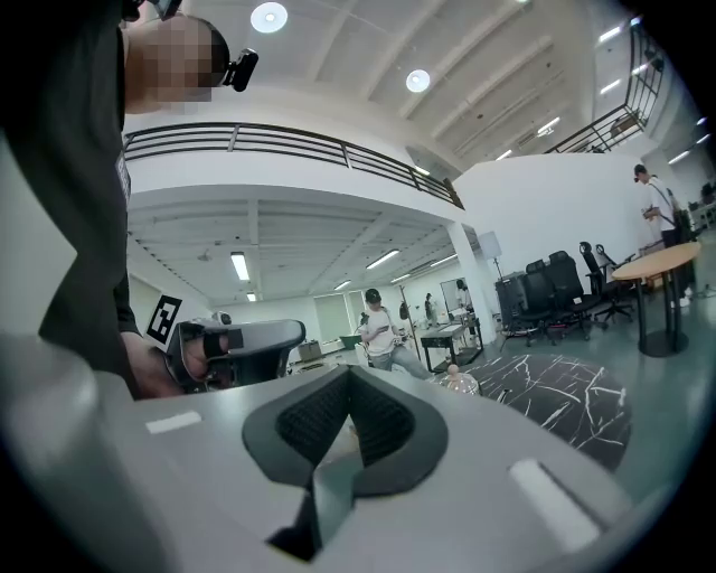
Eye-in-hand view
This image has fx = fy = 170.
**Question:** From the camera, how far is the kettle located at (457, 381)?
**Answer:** 0.32 meters

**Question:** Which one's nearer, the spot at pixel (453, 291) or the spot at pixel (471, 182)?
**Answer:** the spot at pixel (471, 182)

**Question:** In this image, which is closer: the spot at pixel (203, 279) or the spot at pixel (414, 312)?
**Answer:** the spot at pixel (203, 279)

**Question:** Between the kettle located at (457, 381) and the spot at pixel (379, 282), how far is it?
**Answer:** 6.58 meters

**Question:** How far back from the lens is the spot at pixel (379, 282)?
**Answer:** 6.86 meters

